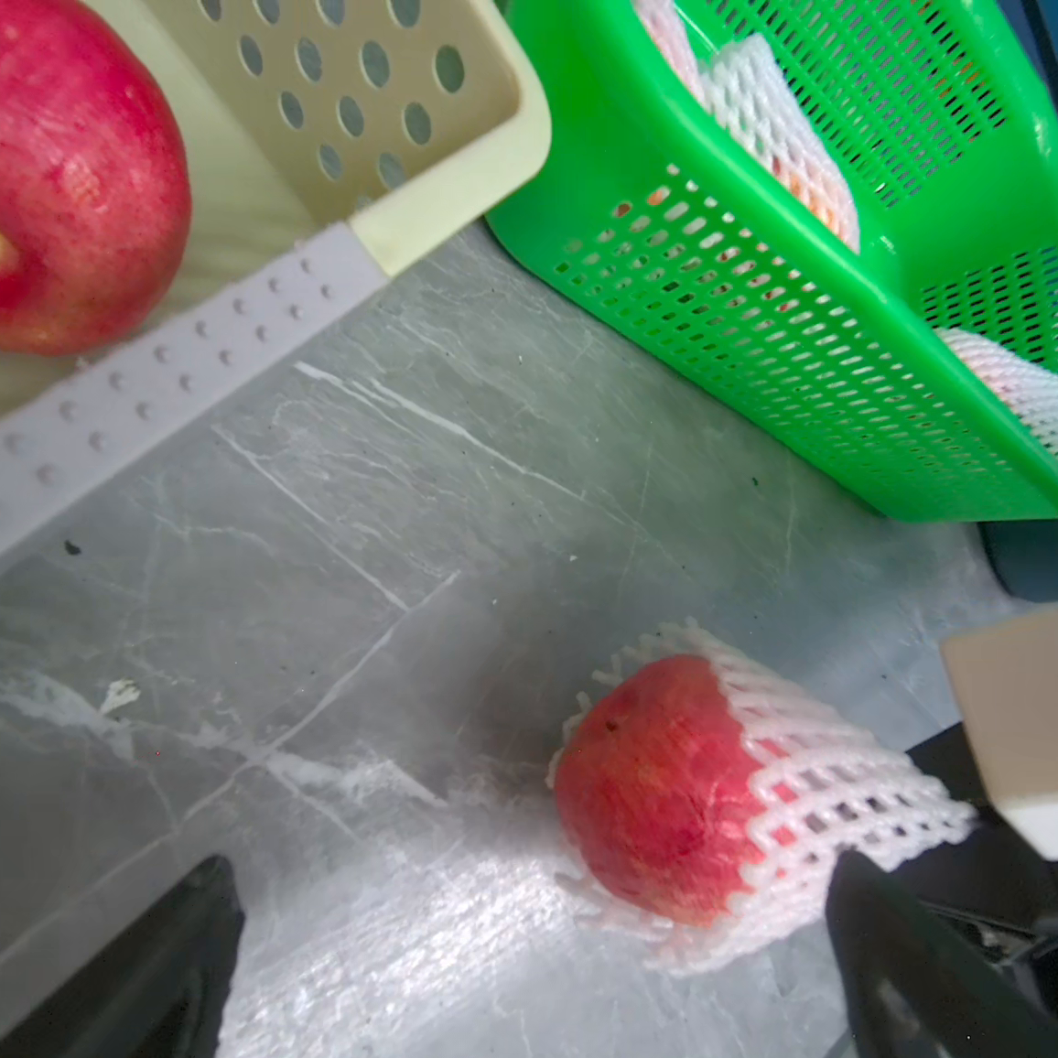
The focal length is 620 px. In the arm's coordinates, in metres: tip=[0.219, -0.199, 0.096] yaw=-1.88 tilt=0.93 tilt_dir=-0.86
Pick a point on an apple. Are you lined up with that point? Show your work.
Apple: at (650, 797)
Going straight down, the gripper lands at: (357, 825)
Offset right in the picture ≈ 0.045 m
Offset up in the picture ≈ 0.008 m
Picture right, in the arm's axes = (cos(yaw), sin(yaw)) = (cos(-1.88), sin(-1.88)) = (-0.304, -0.953)
Picture up, in the arm's axes = (-sin(yaw), cos(yaw)) = (0.953, -0.304)
Move = offset right × picture right + offset up × picture up = 0.045 × (-0.304, -0.953) + 0.008 × (0.953, -0.304) = (-0.006, -0.045) m
Target = tip + move = (0.219, -0.199) + (-0.006, -0.045) = (0.213, -0.244) m
Distance to move = √((-0.006)² + (-0.045)²) = 0.045 m
Lined up (within 0.02 m)? 0.045 ≥ 0.02, so no
